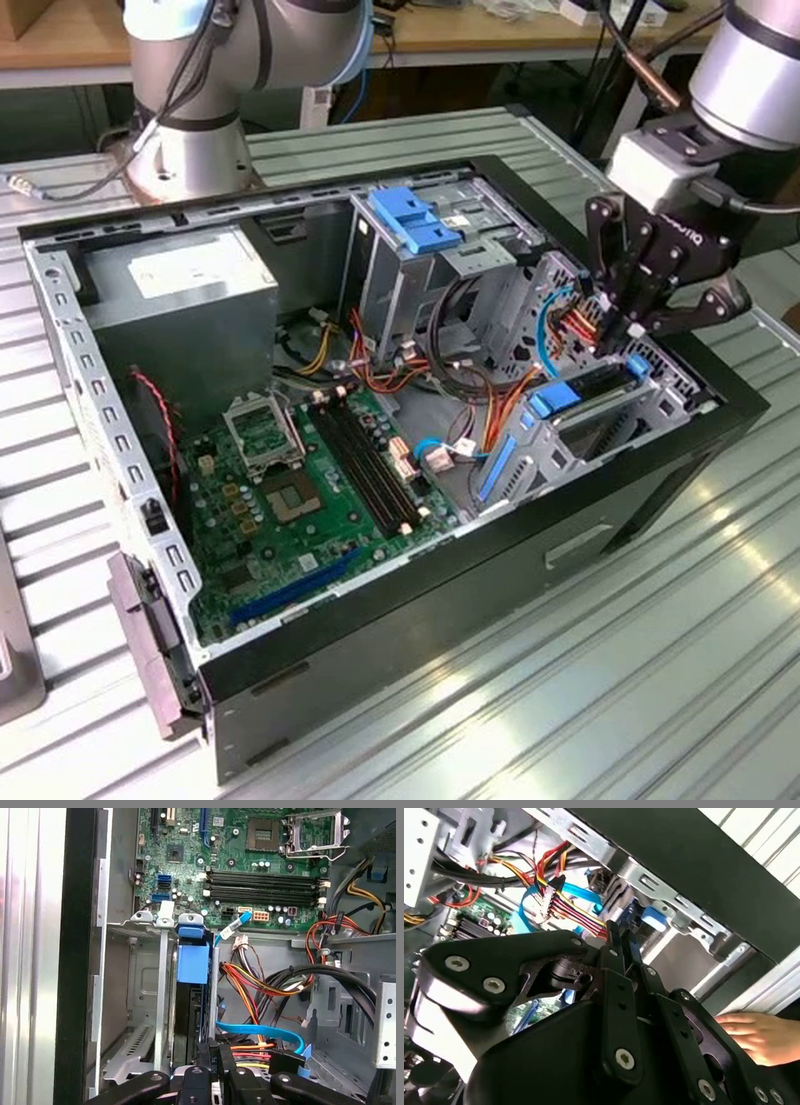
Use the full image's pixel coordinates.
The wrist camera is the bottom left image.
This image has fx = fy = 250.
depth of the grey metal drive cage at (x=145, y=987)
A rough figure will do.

33 centimeters

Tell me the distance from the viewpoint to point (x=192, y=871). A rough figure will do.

31 centimeters

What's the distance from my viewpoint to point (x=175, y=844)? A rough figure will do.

31 centimeters

